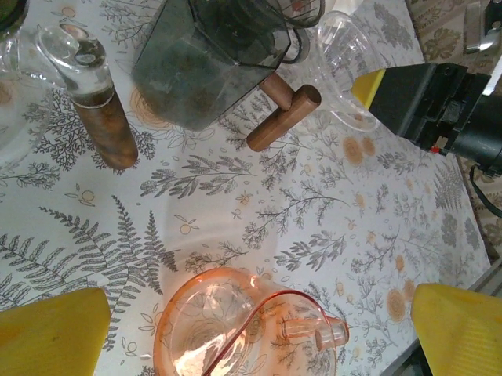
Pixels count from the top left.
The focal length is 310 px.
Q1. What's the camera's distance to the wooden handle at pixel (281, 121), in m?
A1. Its depth is about 0.242 m.

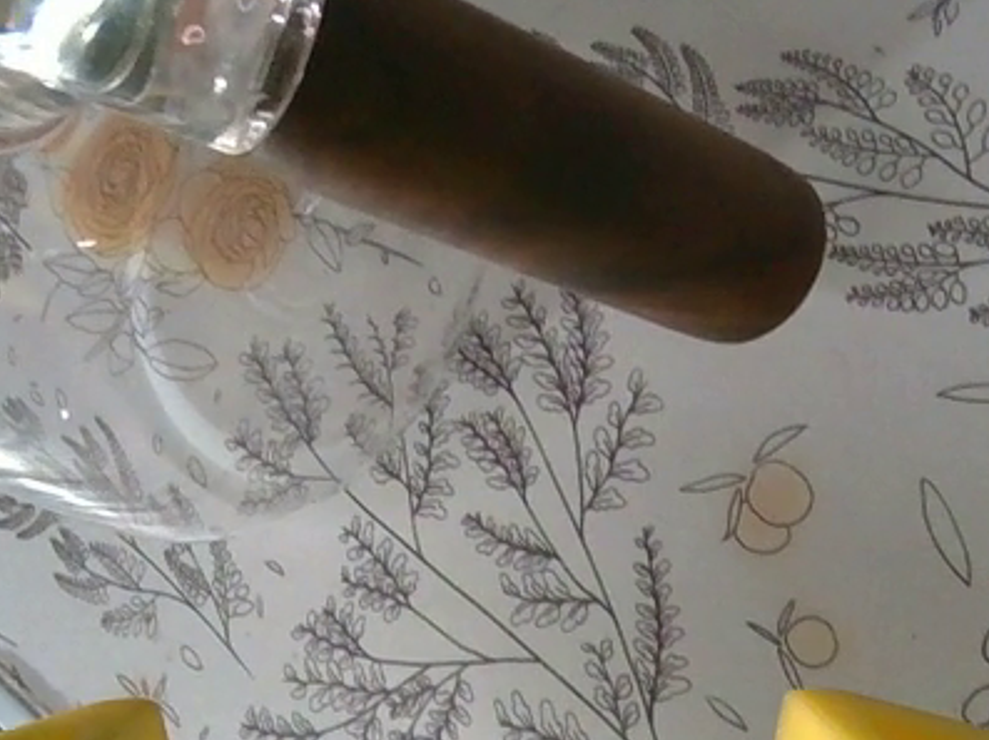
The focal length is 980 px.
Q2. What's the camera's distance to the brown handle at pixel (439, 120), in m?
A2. Its depth is about 0.080 m.

